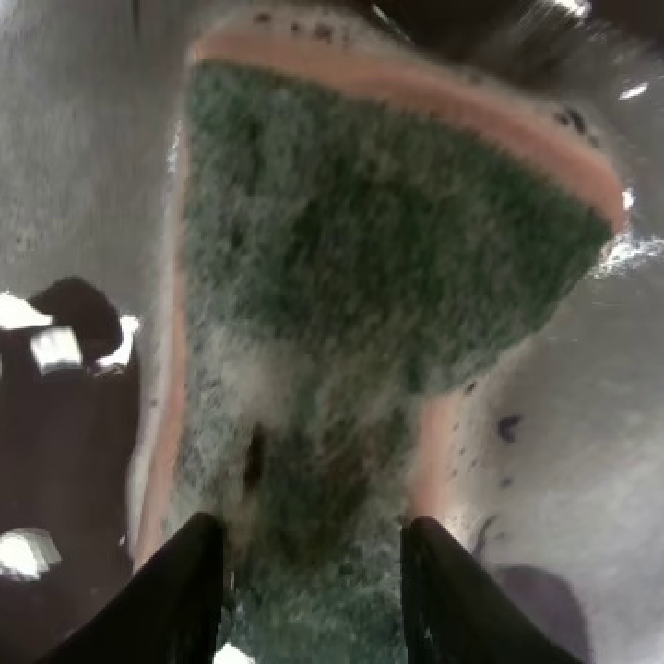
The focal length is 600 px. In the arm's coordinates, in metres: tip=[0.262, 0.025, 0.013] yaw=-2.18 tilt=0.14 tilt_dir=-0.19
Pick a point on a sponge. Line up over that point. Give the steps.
Sponge: at (355, 284)
Going straight down, the gripper lands at: (308, 546)
Error right in the image ≈ 0.006 m
Error up in the image ≈ 0.044 m
Image right, in the arm's axes = (cos(yaw), sin(yaw)) = (cos(-2.18), sin(-2.18)) = (-0.572, -0.820)
Image up, in the arm's axes = (-sin(yaw), cos(yaw)) = (0.820, -0.572)
Move = error right * image right + error up * image up = 0.006 * (-0.572, -0.820) + 0.044 * (0.820, -0.572) = (0.033, -0.030) m
Target = tip + move = (0.262, 0.025) + (0.033, -0.030) = (0.295, -0.005) m
Distance to move = sqrt(0.033^2 + (-0.030)^2) = 0.045 m
Lined up before the move (within 0.02 m)? 0.045 >= 0.02, so no
